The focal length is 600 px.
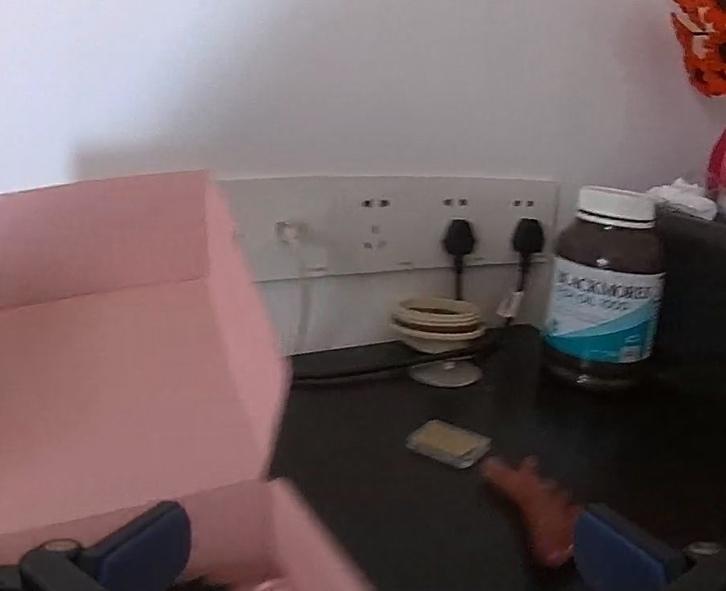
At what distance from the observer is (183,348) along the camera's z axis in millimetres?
277

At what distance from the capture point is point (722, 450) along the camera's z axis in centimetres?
38.6

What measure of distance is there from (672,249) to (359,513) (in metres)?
0.381

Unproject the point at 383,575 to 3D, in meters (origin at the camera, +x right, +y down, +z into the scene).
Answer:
(0.010, 0.136, 0.273)

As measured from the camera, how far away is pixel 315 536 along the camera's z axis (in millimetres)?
211

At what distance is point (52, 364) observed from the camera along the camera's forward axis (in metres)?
0.252

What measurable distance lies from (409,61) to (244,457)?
42.1 centimetres

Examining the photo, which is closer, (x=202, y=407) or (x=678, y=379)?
(x=202, y=407)

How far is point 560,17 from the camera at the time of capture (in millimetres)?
589

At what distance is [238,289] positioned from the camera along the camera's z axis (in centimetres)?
26.0

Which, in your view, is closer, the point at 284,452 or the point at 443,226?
the point at 284,452

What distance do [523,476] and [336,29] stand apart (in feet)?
1.321

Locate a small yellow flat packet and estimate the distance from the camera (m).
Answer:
[449,442], 0.390 m

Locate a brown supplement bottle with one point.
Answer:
(605,293)

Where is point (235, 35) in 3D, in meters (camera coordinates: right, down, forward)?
(-0.108, -0.223, 0.474)

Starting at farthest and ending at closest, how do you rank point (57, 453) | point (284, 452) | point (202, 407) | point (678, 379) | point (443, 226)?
point (443, 226) → point (678, 379) → point (284, 452) → point (202, 407) → point (57, 453)

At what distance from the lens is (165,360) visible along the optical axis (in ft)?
0.890

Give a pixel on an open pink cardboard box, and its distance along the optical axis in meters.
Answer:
[73, 356], 0.258 meters

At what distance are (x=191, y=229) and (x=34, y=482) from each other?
0.145 metres

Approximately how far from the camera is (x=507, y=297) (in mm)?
621
